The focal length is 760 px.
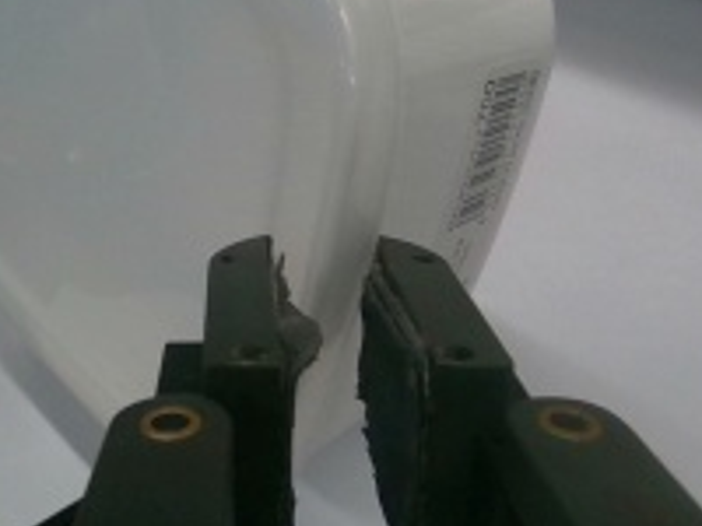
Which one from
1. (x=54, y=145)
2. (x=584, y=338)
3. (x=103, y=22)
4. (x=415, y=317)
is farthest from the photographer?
(x=584, y=338)

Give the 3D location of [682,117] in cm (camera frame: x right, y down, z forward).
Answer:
(9.1, -4.1, 22.5)

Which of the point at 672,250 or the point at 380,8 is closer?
the point at 380,8

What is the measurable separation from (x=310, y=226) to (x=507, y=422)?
4.4 centimetres

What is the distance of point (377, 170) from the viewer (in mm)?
99

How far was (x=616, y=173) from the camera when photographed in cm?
21.9

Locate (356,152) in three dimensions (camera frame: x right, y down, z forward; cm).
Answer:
(0.0, -1.4, 9.7)

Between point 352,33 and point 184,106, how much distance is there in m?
0.048

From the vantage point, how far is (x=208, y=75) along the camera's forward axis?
0.122m

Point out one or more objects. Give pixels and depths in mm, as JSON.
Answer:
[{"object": "tub", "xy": [215, 64], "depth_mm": 119}]

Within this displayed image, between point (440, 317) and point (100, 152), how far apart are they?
0.335 feet

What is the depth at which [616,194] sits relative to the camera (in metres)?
0.215

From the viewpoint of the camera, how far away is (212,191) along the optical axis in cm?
13.3

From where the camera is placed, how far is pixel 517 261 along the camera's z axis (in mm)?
211

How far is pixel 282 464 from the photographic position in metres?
0.074

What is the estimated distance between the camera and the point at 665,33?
24.4cm

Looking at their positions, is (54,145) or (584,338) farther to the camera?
(584,338)

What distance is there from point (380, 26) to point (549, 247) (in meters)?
0.129
